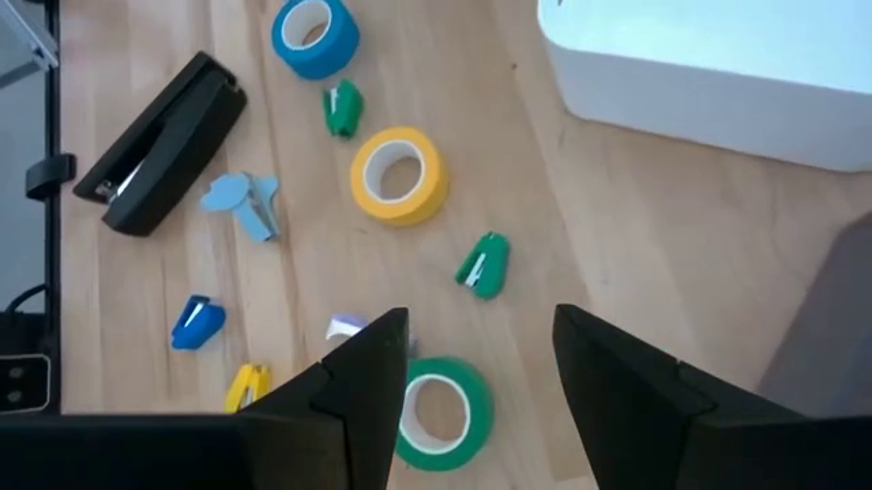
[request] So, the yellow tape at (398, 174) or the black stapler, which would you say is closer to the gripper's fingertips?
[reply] The yellow tape.
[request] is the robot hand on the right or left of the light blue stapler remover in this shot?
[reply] Right.
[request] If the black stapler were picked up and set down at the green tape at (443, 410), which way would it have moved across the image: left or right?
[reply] Right.
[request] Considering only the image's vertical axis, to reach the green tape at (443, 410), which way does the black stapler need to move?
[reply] Down.
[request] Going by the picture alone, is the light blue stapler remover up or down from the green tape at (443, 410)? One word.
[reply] Up.
